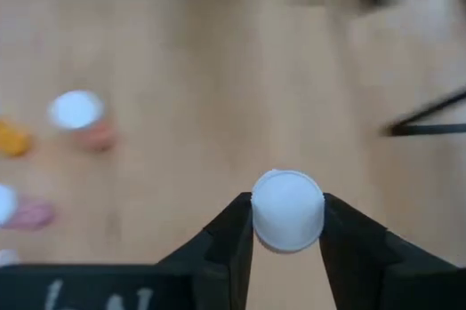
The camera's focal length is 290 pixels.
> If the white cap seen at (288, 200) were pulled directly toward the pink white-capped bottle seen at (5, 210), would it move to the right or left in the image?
left
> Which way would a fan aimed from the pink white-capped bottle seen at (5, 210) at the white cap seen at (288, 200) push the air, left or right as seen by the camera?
right
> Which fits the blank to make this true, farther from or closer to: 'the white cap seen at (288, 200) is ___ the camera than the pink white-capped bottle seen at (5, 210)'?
closer to
